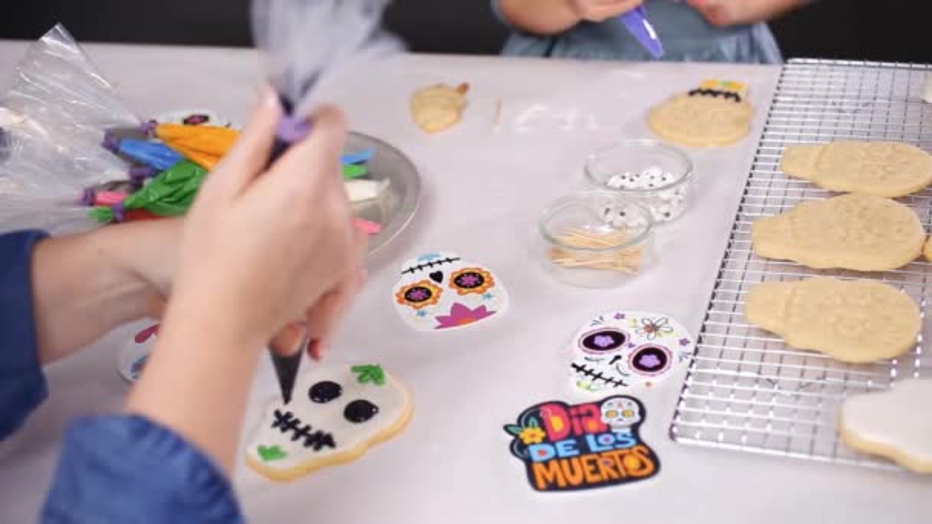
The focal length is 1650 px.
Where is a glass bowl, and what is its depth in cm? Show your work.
Position in the image: (595, 239)
Edge pixels: (543, 239), (652, 238)
Span in pixels = √((652 - 543)² + (239 - 238)²) = 109 px
True span ≈ 7.1 cm
Distance = focal length × true span / span in pixels = 1650 × 7.1 / 109 = 107.5 cm
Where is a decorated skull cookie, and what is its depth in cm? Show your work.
Position in the image: (328, 420)
Edge pixels: (247, 460), (402, 385)
Span in pixels = √((402 - 247)² + (460 - 385)²) = 172 px
True span ≈ 9.9 cm
Distance = focal length × true span / span in pixels = 1650 × 9.9 / 172 = 95.0 cm
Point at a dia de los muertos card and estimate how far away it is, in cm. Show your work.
Position in the image: (583, 445)
Edge pixels: (511, 445), (647, 445)
Span in pixels = 647 - 511 = 136 px
True span ≈ 7.6 cm
Distance = focal length × true span / span in pixels = 1650 × 7.6 / 136 = 92.2 cm
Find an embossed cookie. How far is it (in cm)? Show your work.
Position in the image: (837, 317)
Edge pixels: (745, 305), (920, 328)
Span in pixels = √((920 - 745)² + (328 - 305)²) = 177 px
True span ≈ 10.3 cm
Distance = focal length × true span / span in pixels = 1650 × 10.3 / 177 = 96.0 cm
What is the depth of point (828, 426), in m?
0.906
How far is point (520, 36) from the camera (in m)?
1.429
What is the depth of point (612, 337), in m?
0.999
